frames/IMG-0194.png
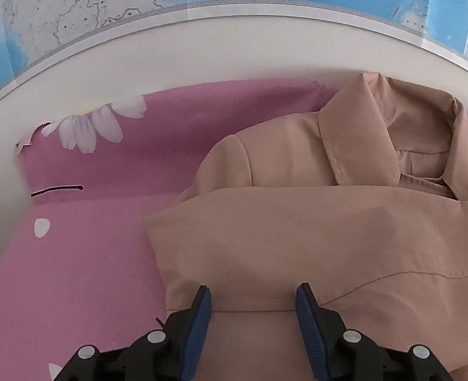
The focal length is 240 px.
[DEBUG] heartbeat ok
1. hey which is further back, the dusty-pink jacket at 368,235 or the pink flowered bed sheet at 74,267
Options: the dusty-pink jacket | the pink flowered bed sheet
the pink flowered bed sheet
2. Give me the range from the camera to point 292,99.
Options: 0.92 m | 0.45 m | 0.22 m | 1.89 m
0.22 m
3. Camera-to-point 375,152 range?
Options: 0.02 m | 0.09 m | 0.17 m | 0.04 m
0.17 m
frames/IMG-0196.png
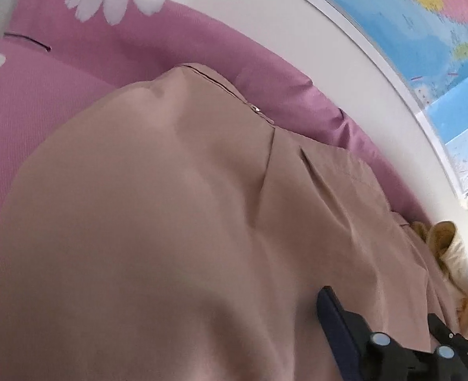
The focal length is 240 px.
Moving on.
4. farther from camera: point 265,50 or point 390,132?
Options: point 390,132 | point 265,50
point 390,132
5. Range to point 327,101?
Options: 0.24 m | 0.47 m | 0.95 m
0.24 m
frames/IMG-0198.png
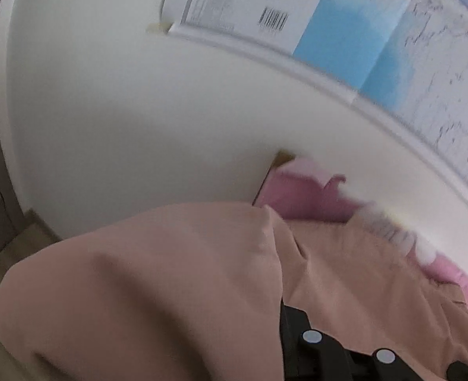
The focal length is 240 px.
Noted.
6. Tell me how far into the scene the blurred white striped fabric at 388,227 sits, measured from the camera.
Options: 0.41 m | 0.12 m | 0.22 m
0.22 m
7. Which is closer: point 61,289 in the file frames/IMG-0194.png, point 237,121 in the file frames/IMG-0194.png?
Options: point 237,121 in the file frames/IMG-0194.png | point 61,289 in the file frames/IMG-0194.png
point 61,289 in the file frames/IMG-0194.png
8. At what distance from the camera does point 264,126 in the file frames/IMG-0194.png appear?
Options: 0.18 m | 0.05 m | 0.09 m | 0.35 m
0.18 m
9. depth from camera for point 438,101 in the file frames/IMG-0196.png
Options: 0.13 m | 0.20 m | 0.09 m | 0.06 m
0.20 m
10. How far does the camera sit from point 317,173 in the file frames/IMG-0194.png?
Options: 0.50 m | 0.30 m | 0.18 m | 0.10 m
0.18 m
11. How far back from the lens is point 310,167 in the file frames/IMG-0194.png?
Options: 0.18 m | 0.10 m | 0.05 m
0.18 m
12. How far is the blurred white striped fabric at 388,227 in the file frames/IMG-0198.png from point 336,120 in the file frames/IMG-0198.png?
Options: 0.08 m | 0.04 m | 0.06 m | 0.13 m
0.13 m
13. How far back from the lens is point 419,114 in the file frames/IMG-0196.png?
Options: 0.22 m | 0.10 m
0.22 m
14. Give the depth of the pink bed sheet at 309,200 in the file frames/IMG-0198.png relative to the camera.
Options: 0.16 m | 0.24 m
0.24 m
